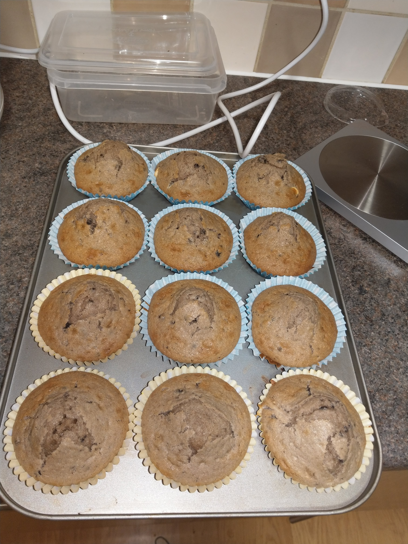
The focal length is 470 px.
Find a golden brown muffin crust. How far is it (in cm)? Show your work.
Pixel: (69, 428)
Opposite edges: (24, 468), (115, 388)
Size in pixels = √((115 - 24)² + (468 - 388)²) = 121 px
Actual size ≈ 6.8 cm
Distance = focal length × actual size / size in pixels = 470 × 6.8 / 121 = 26.4 cm
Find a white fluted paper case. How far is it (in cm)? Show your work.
Pixel: (140, 435)
Opposite edges: (163, 372), (218, 488)
Size in pixels = √((218 - 163)² + (488 - 372)²) = 128 px
Actual size ≈ 7.7 cm
Distance = focal length × actual size / size in pixels = 470 × 7.7 / 128 = 28.3 cm
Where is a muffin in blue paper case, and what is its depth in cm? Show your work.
Pixel: (200, 277)
Opposite edges: (142, 301), (246, 324)
Size in pixels = √((246 - 142)² + (324 - 301)²) = 107 px
Actual size ≈ 7.2 cm
Distance = focal length × actual size / size in pixels = 470 × 7.2 / 107 = 31.6 cm
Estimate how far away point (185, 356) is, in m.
0.294
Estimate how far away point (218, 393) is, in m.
0.280
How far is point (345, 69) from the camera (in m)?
0.481
